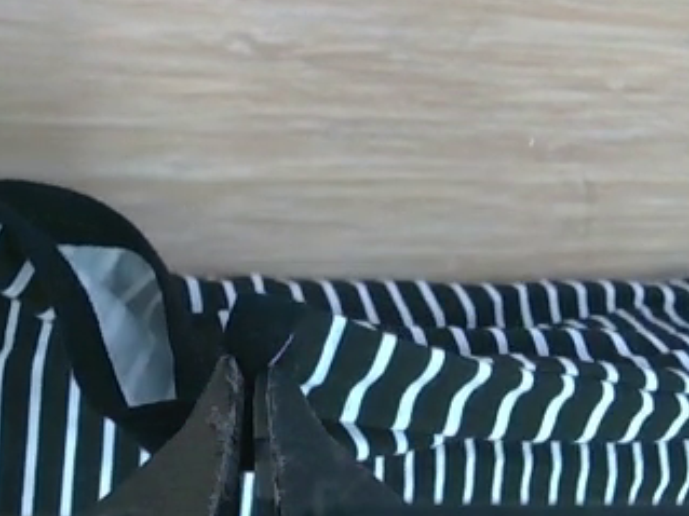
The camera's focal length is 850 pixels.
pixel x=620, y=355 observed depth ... 266 mm
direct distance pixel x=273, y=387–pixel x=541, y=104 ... 167 mm
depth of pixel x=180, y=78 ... 229 mm
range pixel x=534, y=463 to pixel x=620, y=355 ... 42 mm
